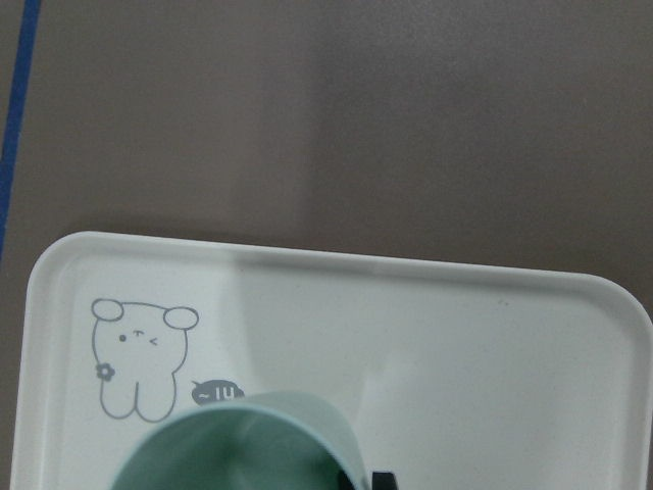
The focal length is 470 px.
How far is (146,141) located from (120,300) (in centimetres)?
8.4

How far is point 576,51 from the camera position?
0.756ft

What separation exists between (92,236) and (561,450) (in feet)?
0.848

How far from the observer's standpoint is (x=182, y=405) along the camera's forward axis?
0.799 feet

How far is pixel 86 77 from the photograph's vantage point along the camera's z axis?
0.250 m

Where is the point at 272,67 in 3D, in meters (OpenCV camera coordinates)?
(-0.028, -0.090, 0.242)

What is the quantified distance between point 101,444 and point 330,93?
218 millimetres

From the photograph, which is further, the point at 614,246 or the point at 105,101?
the point at 105,101

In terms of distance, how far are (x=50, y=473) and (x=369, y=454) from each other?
16.9cm

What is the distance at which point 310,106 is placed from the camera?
241 millimetres

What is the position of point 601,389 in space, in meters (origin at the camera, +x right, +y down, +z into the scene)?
(0.133, 0.071, 0.227)

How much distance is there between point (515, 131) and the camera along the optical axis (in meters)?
0.233

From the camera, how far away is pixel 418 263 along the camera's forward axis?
23.3 centimetres

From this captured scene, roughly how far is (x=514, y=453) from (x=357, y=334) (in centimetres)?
9.6

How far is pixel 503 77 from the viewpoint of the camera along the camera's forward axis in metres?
0.233

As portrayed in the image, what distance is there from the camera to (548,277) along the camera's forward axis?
0.227 m

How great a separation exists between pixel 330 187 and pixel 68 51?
158mm

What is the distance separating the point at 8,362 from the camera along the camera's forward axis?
0.253 m

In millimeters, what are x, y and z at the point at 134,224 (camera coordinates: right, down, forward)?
(-101, -10, 248)
